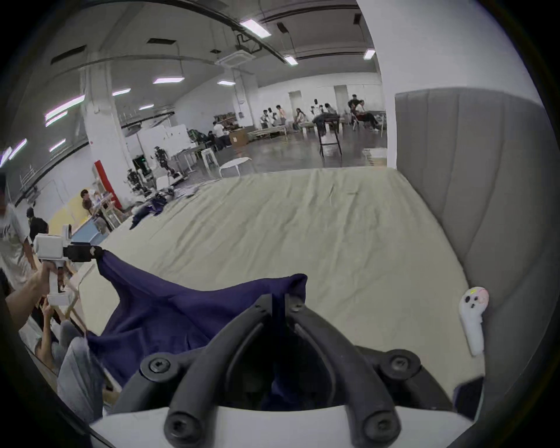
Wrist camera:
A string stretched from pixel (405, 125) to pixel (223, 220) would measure eighty-four centimetres.
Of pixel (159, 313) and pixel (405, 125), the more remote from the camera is pixel (405, 125).
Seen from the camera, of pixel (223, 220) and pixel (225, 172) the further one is pixel (225, 172).
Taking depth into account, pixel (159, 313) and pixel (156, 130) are six hundred twenty-four centimetres apart.
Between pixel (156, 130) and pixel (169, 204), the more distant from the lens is pixel (156, 130).
